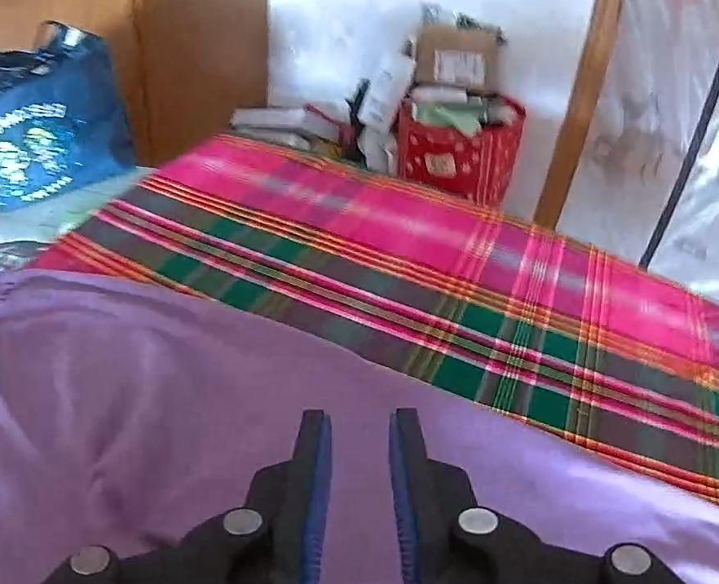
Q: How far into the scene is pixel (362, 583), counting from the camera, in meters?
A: 0.262
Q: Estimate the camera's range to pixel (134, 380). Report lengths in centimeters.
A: 35.4
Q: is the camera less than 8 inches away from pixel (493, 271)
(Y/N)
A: N.
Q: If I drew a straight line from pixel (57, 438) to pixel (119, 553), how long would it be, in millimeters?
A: 109
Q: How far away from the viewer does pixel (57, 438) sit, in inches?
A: 12.1
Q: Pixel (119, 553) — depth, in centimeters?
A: 24.8
